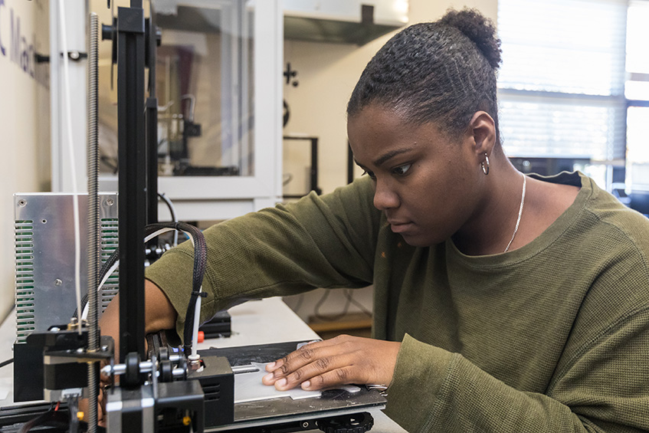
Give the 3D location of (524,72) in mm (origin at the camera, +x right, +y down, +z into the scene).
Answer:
(1096, -789, 3020)

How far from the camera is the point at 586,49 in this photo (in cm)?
310

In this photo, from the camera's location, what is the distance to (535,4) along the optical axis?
3019 mm

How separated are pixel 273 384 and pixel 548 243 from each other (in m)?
0.45

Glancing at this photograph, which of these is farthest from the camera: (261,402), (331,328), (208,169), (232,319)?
(331,328)

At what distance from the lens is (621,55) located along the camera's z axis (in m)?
3.18

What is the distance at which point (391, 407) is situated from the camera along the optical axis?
67cm

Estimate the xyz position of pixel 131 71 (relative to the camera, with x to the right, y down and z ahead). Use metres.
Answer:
(-0.16, -0.12, 0.45)

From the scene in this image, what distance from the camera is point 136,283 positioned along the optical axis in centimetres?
46

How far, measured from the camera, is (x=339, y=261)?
110cm

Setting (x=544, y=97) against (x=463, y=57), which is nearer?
(x=463, y=57)

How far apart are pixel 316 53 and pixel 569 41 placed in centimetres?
152

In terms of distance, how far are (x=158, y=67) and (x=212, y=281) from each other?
3.28 ft

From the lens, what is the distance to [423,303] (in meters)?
0.97

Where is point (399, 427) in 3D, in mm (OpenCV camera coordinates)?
(105, 296, 779)

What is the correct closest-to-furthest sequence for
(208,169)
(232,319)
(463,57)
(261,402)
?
1. (261,402)
2. (463,57)
3. (232,319)
4. (208,169)

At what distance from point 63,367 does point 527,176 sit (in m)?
0.81

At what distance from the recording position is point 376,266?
1.08 meters

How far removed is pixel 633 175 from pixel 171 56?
2.61m

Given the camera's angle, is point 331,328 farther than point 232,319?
Yes

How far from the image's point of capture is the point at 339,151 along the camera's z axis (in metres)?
2.63

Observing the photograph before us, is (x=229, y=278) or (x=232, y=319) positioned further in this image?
(x=232, y=319)

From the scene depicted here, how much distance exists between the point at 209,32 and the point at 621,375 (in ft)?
4.99
